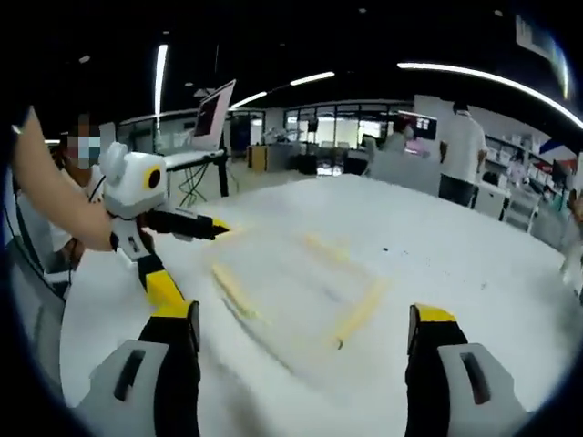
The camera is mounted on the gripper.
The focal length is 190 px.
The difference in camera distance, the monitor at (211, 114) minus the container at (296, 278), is 317 millimetres.
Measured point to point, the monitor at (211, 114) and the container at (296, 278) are 656 millimetres apart.
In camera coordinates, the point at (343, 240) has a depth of 363 millimetres.
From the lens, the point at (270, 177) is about 4568 millimetres away.
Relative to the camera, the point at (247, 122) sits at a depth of 5197 millimetres.
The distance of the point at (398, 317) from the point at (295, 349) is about 127 millimetres.
